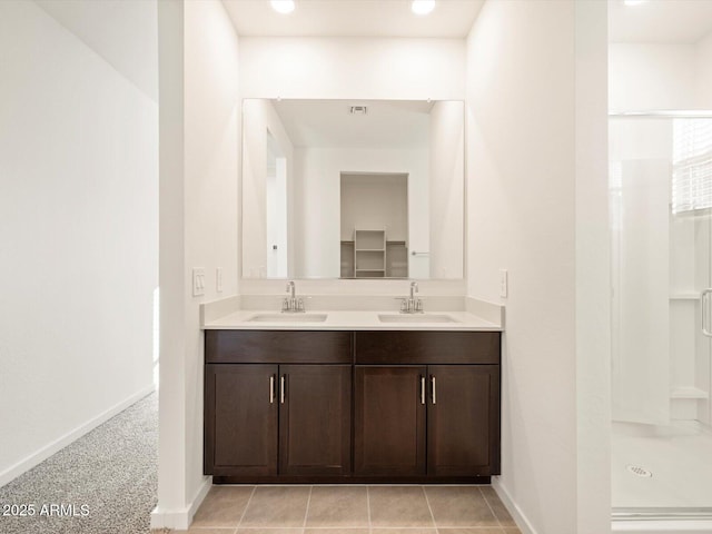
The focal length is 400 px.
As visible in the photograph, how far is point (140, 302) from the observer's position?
11.3 ft

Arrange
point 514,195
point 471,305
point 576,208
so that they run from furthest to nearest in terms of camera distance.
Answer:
point 471,305, point 514,195, point 576,208

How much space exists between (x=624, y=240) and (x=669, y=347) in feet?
2.50

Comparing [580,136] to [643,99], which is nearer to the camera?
[580,136]

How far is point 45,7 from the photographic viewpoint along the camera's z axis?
2330 millimetres

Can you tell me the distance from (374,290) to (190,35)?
174 centimetres

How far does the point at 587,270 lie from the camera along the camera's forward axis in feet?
4.52

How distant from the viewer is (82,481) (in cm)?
213

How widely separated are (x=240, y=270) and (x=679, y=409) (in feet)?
10.00

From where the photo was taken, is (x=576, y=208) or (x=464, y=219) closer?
(x=576, y=208)

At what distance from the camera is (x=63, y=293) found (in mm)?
2557

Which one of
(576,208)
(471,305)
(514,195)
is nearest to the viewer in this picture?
(576,208)

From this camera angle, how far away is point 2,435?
2100 millimetres

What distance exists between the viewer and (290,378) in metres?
2.05

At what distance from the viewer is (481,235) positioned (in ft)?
7.68

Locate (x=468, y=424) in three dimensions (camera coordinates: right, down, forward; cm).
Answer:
(58, 81, 205)

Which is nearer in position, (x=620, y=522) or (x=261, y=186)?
(x=620, y=522)

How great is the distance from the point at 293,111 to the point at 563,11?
1673 mm

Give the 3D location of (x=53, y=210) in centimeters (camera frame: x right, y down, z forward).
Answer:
(-188, -35, 248)

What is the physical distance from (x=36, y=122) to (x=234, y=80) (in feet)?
3.88

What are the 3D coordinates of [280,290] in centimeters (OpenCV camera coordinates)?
(-50, 16, 265)

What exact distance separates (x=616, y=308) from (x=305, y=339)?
2042mm

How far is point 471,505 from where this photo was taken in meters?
1.96
